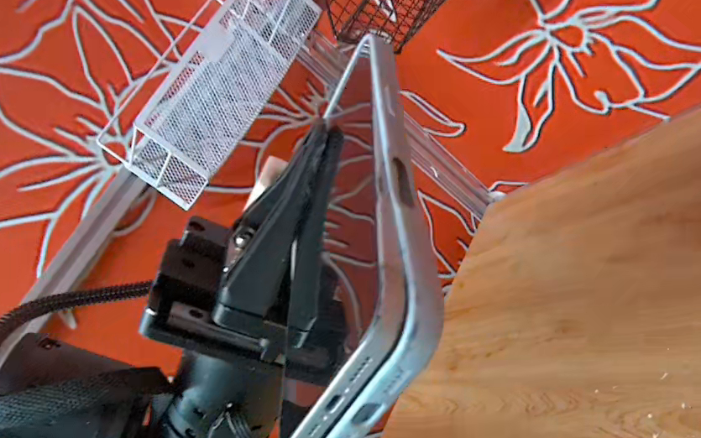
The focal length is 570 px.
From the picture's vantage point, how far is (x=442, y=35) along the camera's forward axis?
742 millimetres

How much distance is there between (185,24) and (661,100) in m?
0.611

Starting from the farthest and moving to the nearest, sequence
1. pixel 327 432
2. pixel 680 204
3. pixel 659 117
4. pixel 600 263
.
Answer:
pixel 659 117, pixel 600 263, pixel 680 204, pixel 327 432

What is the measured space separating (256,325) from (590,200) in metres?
0.506

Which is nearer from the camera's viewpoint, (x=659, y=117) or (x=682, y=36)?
(x=682, y=36)

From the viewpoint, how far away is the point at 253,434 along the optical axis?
0.277 meters

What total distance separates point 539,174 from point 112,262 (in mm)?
583

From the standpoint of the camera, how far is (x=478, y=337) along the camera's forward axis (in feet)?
2.189

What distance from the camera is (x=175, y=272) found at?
26.4 centimetres

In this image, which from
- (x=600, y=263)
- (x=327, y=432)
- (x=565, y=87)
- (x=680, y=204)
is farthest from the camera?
(x=565, y=87)

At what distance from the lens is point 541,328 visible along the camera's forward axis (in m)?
0.563

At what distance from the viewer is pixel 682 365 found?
380mm

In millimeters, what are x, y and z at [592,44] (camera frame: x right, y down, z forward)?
(270, -177, 625)

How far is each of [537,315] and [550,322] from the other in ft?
0.094

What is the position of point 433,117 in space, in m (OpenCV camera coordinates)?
(0.130, -0.137, 0.865)

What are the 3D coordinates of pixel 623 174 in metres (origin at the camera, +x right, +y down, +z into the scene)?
(0.306, -0.045, 0.606)

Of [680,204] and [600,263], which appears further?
[600,263]

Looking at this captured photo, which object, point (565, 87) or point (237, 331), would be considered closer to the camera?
point (237, 331)

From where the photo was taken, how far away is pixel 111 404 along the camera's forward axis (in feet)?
0.915

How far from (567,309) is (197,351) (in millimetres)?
412

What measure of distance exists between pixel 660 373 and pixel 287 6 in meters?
0.569

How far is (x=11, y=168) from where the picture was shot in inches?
28.14

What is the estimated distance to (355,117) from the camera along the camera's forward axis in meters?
0.234
